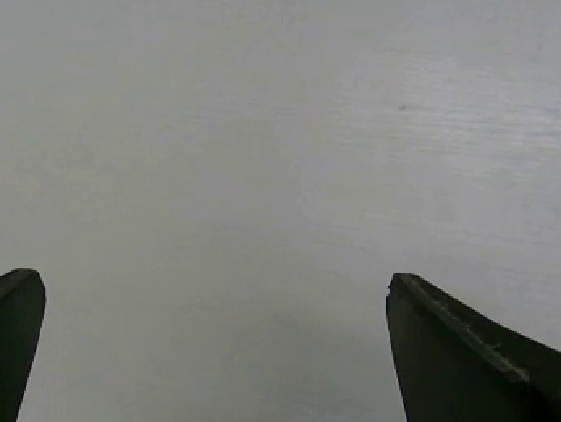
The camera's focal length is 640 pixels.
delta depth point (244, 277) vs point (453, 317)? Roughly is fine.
about 22 cm
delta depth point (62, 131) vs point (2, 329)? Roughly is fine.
about 24 cm
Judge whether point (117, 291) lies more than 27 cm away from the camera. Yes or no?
yes
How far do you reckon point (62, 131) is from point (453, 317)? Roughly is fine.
about 31 cm
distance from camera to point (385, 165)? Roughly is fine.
about 32 cm
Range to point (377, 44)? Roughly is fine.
about 33 cm
